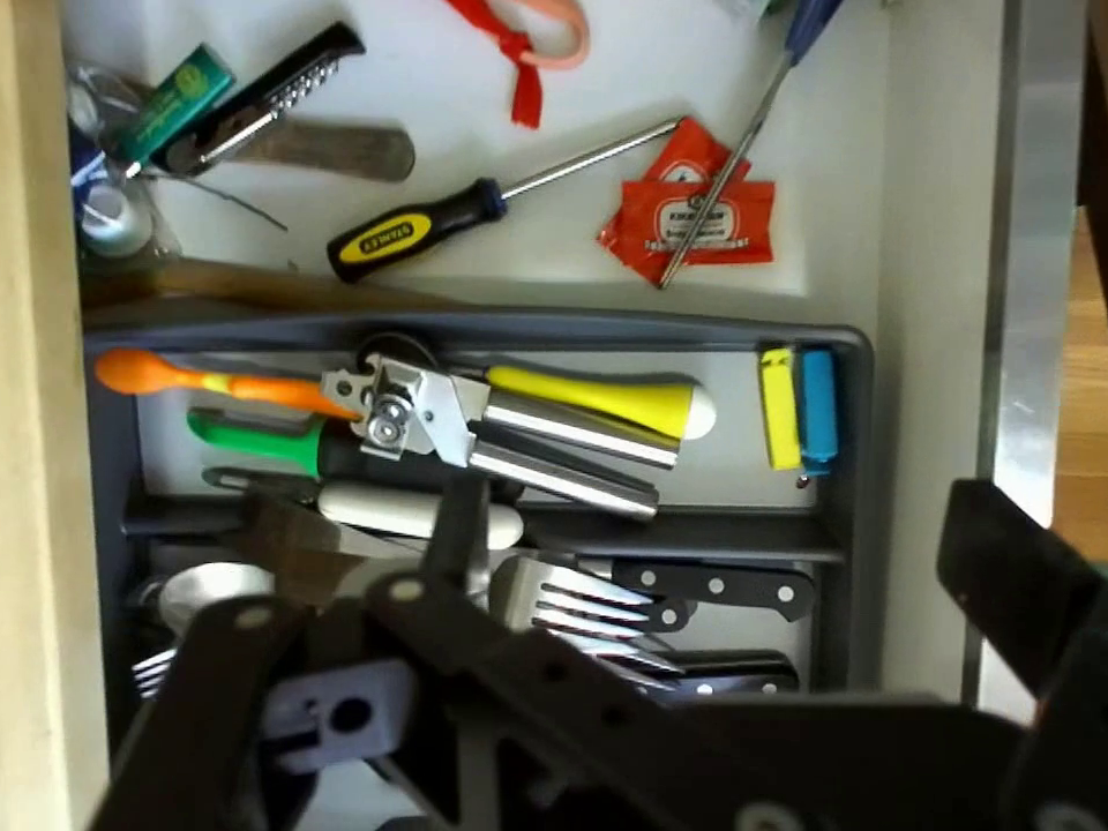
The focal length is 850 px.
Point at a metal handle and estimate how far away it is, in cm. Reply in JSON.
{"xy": [624, 500], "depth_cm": 42.3}
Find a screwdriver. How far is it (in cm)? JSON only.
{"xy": [410, 229], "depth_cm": 42.5}
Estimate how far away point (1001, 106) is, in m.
0.281
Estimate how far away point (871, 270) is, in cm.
42.3
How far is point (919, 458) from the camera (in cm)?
35.9
